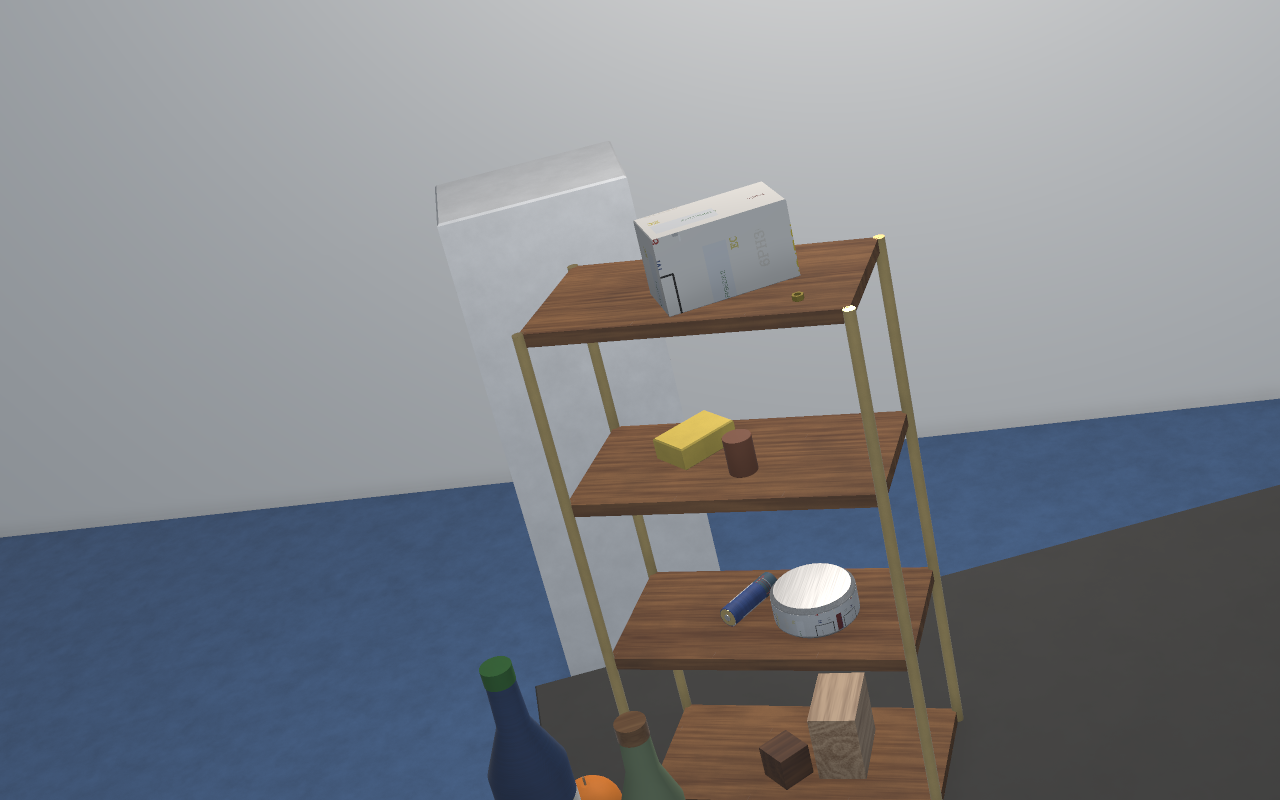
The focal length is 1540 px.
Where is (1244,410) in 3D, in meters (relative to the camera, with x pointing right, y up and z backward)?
(1.423, -0.025, -3.631)

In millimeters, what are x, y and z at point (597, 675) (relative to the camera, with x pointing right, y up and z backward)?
(-51, -330, -1849)

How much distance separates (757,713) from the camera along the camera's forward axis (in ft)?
5.56

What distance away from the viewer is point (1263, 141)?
3370mm

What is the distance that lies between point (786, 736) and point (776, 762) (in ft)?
0.12

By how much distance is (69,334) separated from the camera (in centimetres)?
415.9

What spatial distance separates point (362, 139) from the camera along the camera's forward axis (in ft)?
12.27

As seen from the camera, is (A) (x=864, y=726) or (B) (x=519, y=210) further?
(B) (x=519, y=210)

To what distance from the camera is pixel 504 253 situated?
112.48 inches

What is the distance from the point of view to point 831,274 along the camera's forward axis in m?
1.34

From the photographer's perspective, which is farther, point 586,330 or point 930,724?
point 930,724

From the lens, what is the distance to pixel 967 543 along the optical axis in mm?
3395

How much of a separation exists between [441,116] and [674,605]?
2320 mm

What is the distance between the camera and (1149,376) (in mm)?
3674

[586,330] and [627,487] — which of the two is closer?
[586,330]

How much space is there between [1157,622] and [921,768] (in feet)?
1.13

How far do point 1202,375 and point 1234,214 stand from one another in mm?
407

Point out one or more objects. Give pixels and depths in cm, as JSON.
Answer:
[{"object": "battery", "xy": [748, 599], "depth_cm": 154.2}]
